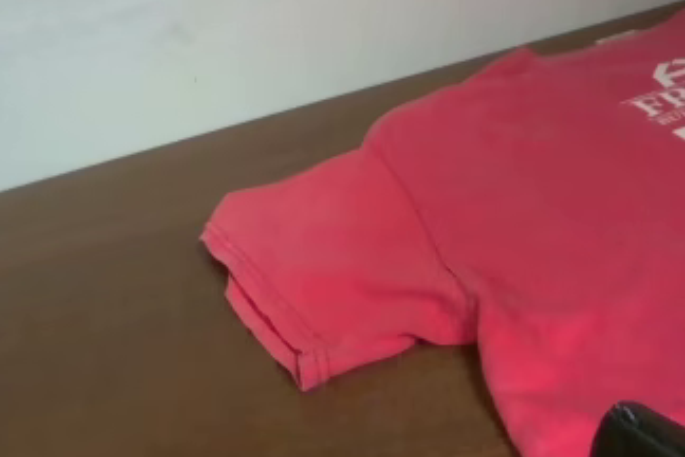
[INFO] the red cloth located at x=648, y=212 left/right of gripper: right
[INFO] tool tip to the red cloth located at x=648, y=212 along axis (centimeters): 26
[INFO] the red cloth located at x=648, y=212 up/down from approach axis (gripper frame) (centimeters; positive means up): -10
